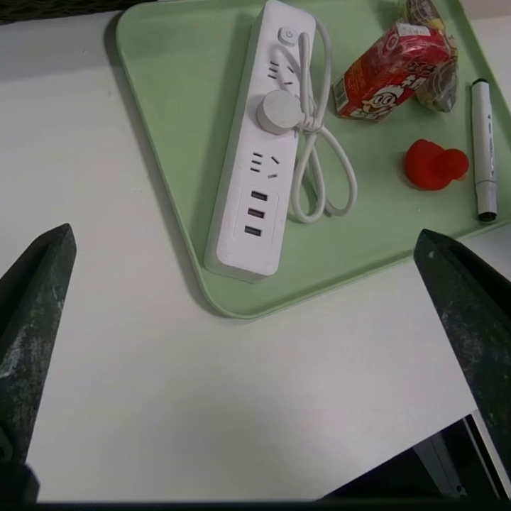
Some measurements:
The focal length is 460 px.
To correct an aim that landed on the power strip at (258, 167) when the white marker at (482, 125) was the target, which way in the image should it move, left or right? right
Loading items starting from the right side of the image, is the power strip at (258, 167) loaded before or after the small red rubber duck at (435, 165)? after
